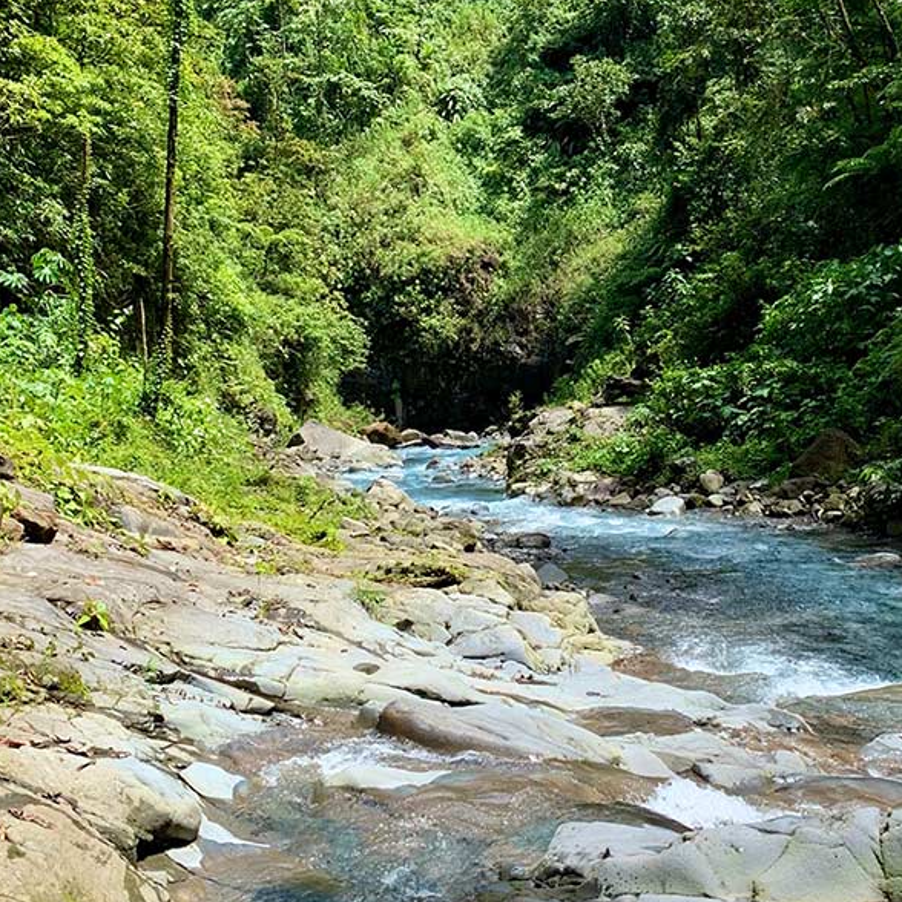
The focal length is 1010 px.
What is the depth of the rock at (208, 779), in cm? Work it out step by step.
Edges: (182, 769), (238, 793)
Real size: about 31.2 cm
Size in pixels = sqrt((238 - 182)^2 + (793 - 769)^2) = 61 px
Distance from the camera = focal length * real size / size in pixels = 1010 * 31.2 / 61 = 516.6 cm
